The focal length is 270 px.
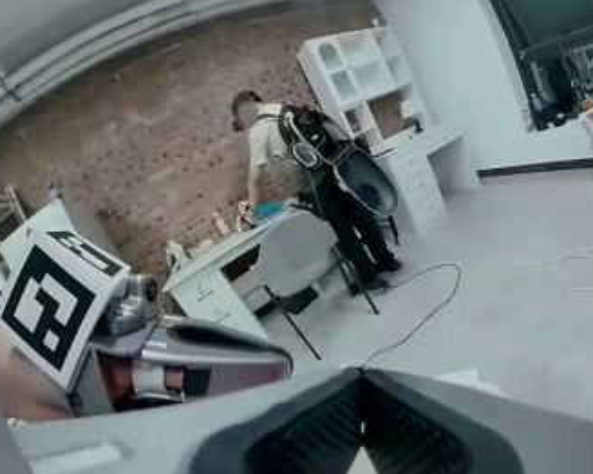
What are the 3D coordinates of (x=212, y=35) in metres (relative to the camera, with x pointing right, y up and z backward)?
(-0.796, 1.712, -2.077)

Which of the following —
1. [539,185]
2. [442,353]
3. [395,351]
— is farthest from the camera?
[539,185]

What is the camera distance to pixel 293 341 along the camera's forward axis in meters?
1.771

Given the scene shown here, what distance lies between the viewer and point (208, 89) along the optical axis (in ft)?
7.003

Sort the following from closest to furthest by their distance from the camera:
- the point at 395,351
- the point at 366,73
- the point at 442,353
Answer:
the point at 442,353 < the point at 395,351 < the point at 366,73

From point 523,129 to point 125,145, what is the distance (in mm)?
3376

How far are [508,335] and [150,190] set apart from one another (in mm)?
2488

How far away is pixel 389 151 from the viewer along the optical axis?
6.634 feet

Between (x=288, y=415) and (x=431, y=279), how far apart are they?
1671 millimetres

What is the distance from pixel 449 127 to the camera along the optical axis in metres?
2.096

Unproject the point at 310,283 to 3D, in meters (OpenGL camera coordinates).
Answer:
(0.069, -0.248, -1.458)

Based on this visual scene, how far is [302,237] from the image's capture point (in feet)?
4.321

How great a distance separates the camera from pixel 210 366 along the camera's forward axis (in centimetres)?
16.3

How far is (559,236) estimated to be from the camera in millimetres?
1100

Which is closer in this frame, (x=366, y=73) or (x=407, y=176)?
(x=407, y=176)

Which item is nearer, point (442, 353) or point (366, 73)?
point (442, 353)

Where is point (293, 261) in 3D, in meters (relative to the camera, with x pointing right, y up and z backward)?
(-0.015, -0.119, -1.334)

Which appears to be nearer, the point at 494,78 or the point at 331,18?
the point at 494,78

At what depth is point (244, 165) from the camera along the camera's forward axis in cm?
228.6

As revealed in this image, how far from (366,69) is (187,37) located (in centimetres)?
160.2

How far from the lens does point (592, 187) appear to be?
1.218m

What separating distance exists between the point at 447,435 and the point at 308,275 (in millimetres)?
1391

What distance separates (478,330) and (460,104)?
2324 millimetres
